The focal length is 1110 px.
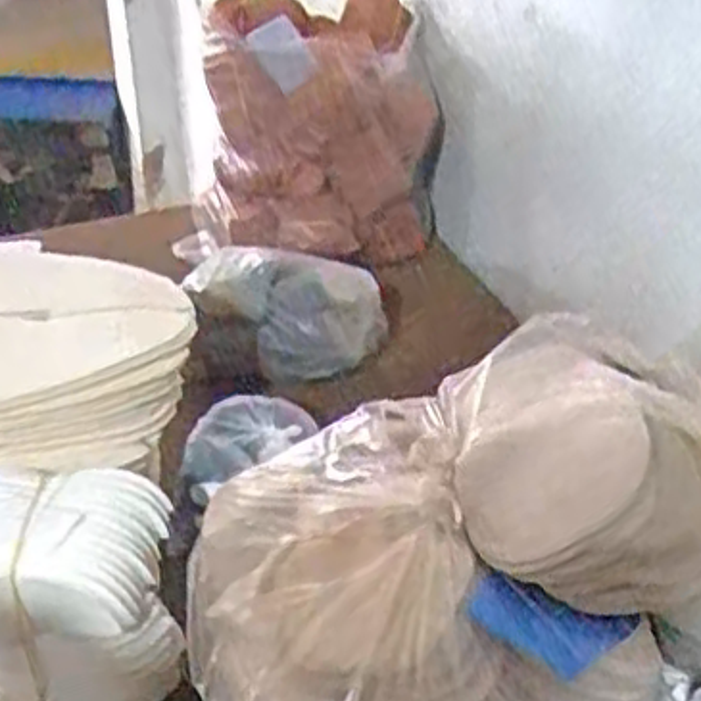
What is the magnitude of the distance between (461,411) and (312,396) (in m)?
0.37

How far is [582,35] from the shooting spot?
1038mm

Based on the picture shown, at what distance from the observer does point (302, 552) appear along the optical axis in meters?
0.66

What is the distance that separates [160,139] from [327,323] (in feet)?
5.72

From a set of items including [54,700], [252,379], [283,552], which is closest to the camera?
[283,552]

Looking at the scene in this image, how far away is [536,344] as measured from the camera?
2.640 ft

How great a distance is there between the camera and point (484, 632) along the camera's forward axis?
59.8cm

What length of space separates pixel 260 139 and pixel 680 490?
638 mm

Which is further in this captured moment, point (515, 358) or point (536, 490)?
point (515, 358)

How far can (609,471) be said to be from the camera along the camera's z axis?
62.8cm

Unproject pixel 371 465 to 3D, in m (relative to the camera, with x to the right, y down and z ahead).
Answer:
(0.014, 0.076, 0.723)

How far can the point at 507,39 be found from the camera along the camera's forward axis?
113.5cm

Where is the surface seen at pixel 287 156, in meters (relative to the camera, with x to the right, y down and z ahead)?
(-0.064, -0.194, 1.137)

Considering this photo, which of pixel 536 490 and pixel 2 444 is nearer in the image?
pixel 536 490

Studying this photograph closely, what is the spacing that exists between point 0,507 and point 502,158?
691 millimetres

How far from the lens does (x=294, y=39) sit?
1189 millimetres

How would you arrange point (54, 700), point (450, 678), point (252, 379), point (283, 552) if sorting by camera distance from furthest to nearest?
point (252, 379)
point (54, 700)
point (283, 552)
point (450, 678)

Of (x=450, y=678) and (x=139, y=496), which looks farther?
(x=139, y=496)

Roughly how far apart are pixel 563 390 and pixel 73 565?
33.9 centimetres

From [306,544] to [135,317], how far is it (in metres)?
0.28

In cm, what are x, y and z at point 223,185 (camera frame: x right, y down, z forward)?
(-14.3, -18.4, 126.2)

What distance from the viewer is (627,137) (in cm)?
100.2

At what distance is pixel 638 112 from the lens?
97.9cm
